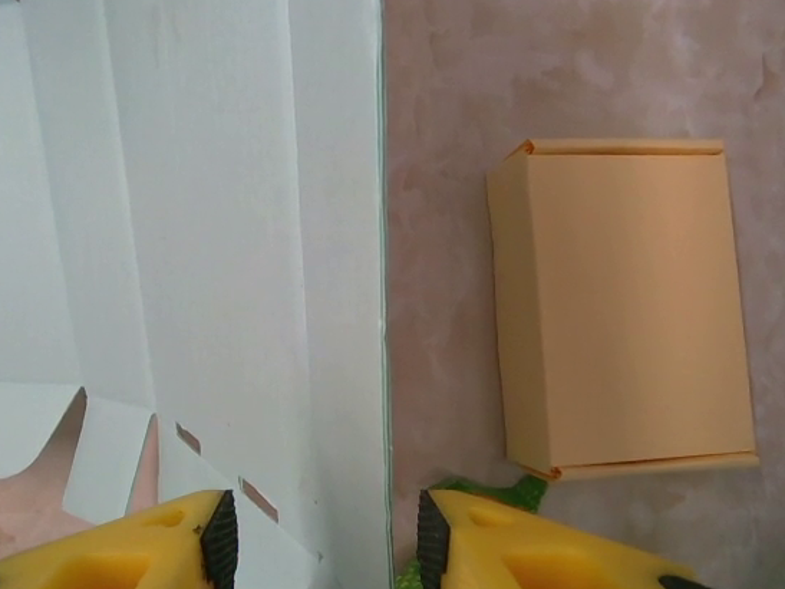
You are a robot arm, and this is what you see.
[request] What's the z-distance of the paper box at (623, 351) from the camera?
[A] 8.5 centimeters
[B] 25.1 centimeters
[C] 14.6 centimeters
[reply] B
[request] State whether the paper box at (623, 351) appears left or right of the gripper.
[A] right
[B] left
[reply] A
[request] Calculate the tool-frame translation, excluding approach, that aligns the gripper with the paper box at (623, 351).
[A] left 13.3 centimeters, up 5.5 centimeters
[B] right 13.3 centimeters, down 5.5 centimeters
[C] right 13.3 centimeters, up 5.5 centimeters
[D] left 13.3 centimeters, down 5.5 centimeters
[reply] B
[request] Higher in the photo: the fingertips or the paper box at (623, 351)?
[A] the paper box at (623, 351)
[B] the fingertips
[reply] A
